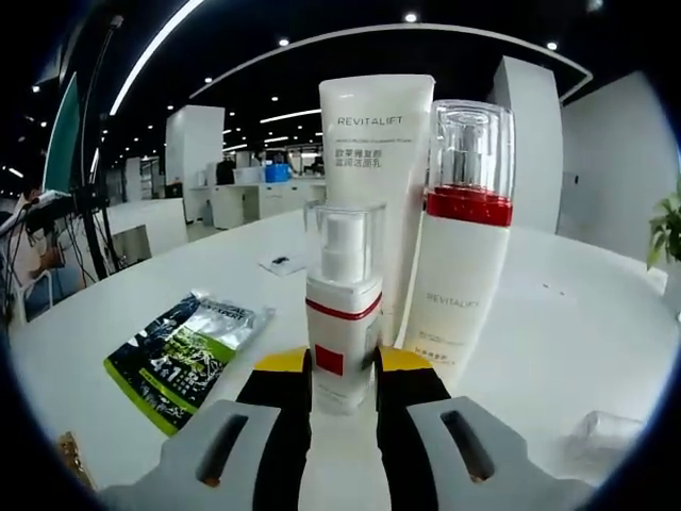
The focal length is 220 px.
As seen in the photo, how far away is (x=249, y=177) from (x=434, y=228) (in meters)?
3.410

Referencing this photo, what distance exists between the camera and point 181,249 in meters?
0.383

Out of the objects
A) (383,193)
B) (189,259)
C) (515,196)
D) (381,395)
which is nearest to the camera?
(381,395)

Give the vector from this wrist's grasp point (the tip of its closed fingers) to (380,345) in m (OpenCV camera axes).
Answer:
(0.007, -0.009, -0.025)

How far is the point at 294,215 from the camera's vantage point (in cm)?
68.3

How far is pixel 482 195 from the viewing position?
0.072 meters

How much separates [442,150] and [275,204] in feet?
9.276

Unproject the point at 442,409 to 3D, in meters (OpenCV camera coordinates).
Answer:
(0.031, 0.049, 0.052)

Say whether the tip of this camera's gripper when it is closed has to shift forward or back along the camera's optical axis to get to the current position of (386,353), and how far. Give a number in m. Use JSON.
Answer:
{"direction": "back", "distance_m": 0.034}

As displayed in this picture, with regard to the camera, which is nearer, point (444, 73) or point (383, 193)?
point (383, 193)

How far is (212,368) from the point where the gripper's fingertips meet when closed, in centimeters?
11.4

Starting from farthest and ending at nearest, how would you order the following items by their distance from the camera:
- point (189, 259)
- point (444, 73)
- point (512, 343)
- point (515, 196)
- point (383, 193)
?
point (444, 73)
point (515, 196)
point (189, 259)
point (512, 343)
point (383, 193)

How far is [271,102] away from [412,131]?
5410 millimetres

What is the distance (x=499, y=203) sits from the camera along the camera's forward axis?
0.068 m

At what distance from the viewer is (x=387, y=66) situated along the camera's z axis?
2.607 m

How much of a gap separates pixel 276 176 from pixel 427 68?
2.908 m

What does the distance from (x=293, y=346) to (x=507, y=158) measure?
0.188 m

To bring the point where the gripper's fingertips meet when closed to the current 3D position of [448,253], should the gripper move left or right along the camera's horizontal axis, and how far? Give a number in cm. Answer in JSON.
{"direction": "right", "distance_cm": 2.8}

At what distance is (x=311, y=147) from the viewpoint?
5232 mm

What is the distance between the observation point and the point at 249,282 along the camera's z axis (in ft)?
0.891

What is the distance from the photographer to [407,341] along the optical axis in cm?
10.6

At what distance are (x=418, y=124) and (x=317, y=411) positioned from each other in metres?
0.167

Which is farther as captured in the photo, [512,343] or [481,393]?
[512,343]

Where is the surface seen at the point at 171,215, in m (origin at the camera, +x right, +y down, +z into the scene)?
(-1.387, -0.288, 1.432)

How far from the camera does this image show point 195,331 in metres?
0.167

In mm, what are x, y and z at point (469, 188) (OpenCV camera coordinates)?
(49, -24, 75)
